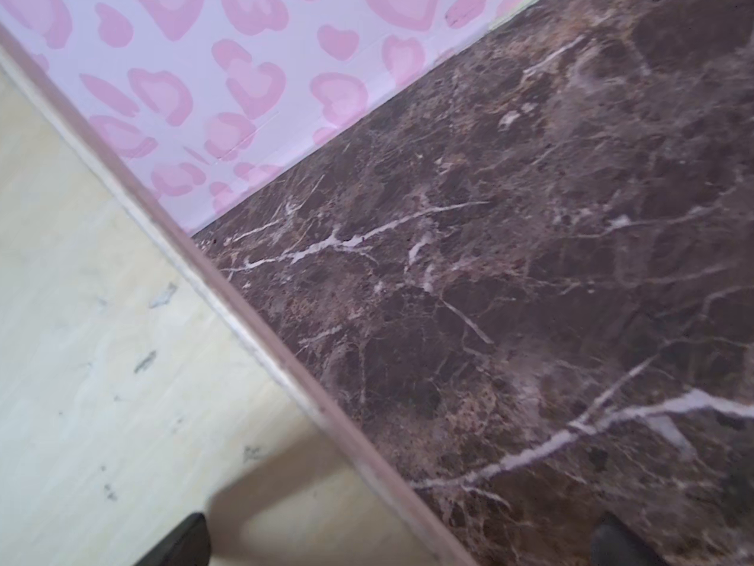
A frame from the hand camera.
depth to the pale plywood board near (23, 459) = 11 cm.
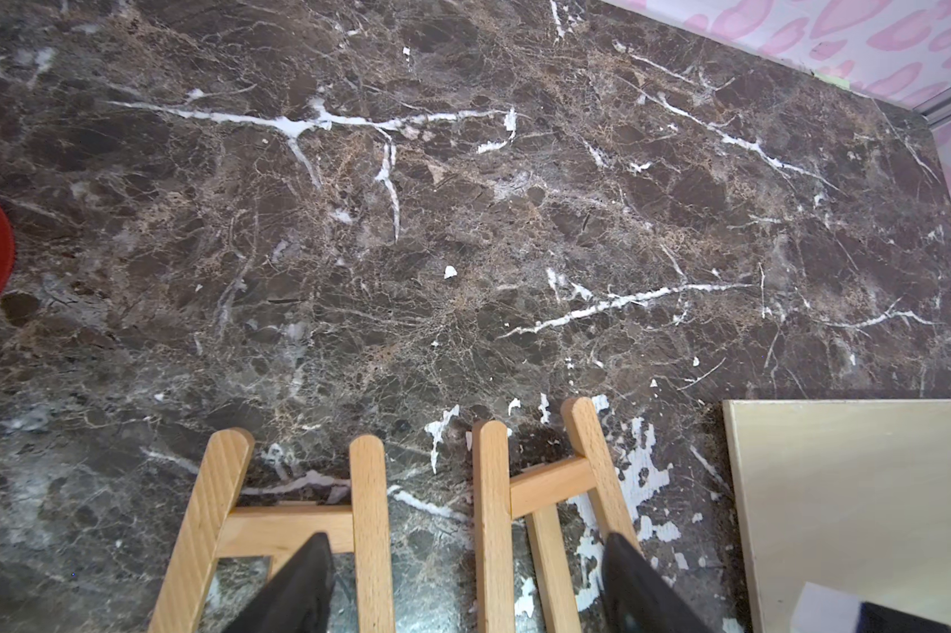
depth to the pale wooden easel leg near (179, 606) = 17 cm.
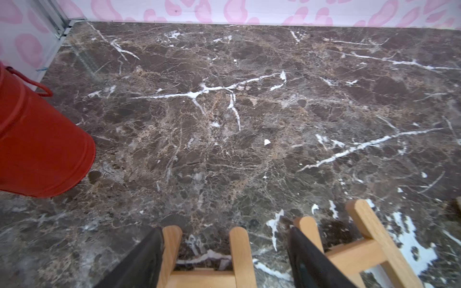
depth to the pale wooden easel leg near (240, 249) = 15 cm.
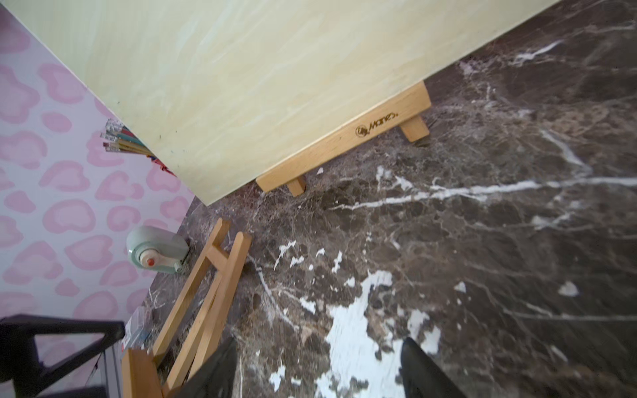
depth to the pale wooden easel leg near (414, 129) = 21 cm.
